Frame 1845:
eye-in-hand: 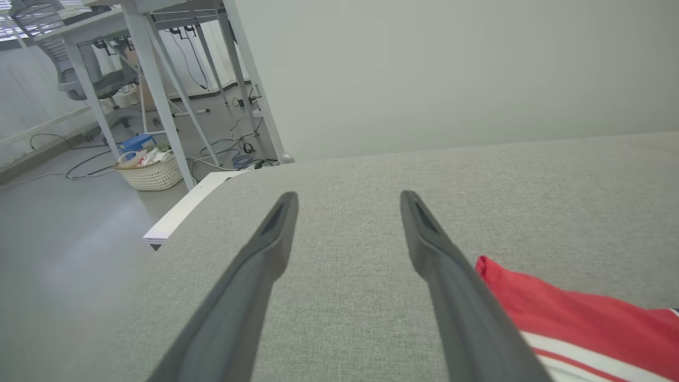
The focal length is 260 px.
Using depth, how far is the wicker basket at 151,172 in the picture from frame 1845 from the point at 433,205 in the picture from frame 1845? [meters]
Around 1.400m.
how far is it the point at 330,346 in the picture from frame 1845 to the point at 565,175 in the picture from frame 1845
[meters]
Around 0.344m.
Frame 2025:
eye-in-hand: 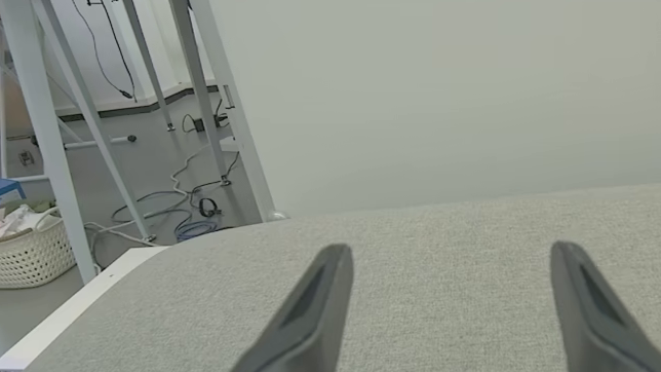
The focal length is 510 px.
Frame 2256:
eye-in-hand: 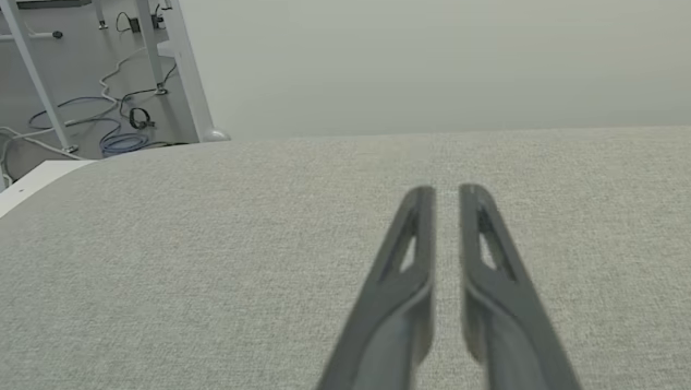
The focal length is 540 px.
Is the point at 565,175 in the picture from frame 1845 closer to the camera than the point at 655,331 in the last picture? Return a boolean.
False
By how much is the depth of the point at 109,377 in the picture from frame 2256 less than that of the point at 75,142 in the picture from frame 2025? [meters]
2.533m.
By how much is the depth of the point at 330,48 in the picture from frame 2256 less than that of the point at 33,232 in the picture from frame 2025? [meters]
0.679m.
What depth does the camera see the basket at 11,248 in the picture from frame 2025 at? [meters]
Around 1.394m.
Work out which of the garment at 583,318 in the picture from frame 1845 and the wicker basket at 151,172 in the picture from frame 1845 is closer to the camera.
The garment.
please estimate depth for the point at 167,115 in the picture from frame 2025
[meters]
Around 2.778m.
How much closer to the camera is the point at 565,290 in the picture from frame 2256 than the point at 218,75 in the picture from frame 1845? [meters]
2.278m.
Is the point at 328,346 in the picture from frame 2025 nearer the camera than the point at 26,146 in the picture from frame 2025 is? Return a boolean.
True
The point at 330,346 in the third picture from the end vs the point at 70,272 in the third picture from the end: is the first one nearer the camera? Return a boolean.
True
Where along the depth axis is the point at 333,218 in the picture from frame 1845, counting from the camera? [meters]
Around 0.329m.
